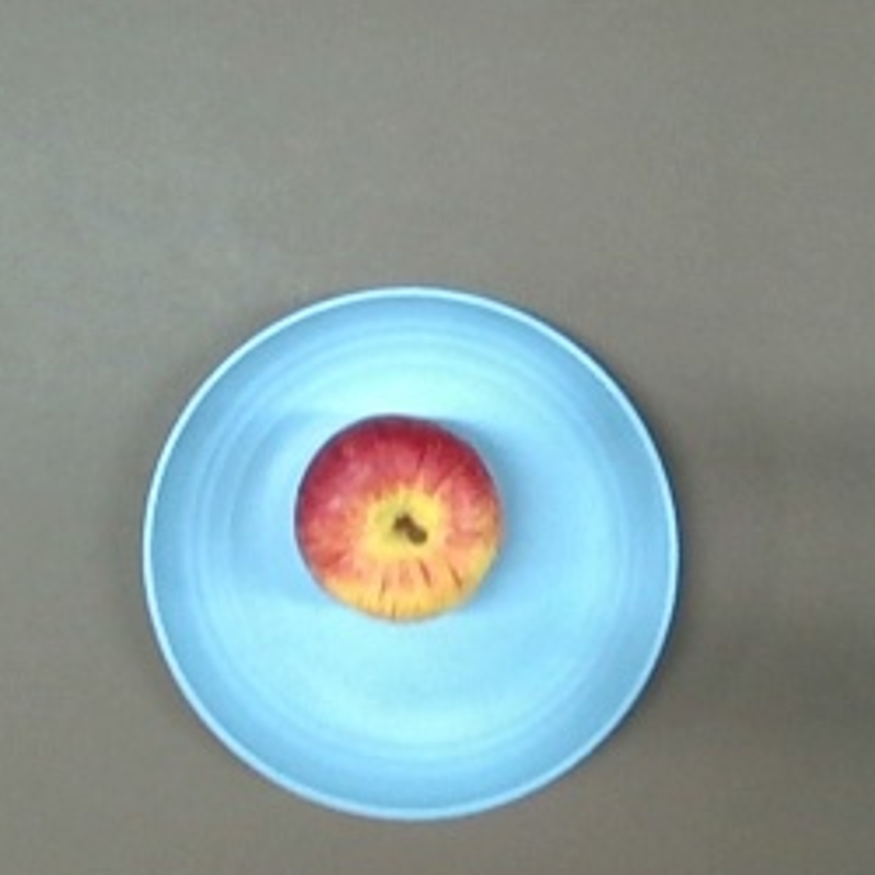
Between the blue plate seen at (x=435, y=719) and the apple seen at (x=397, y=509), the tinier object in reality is the apple.
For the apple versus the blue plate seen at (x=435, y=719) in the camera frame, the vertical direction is up.
